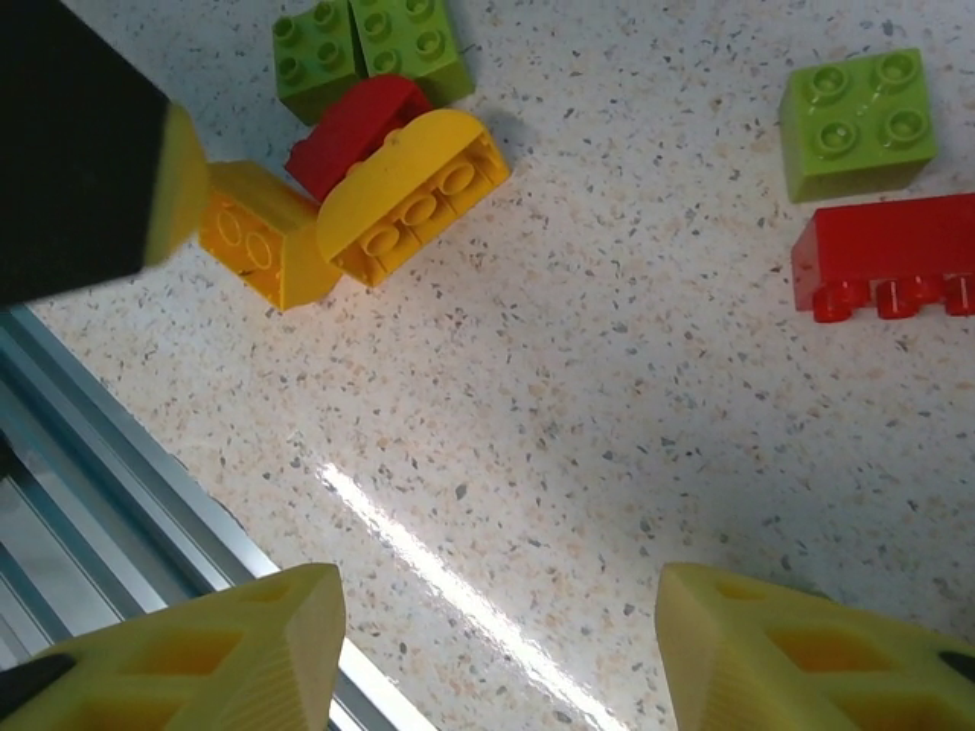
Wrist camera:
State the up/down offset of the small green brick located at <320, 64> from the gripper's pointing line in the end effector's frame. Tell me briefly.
Looks like 0.077 metres up.
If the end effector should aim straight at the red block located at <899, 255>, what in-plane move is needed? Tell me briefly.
0.096 metres to the right and 0.035 metres up.
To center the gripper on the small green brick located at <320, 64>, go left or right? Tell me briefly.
Hmm, left.
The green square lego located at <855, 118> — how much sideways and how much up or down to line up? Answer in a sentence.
Move the gripper 0.096 metres to the right and 0.063 metres up.
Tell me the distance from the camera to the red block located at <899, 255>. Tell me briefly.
Roughly 0.140 metres from the viewpoint.
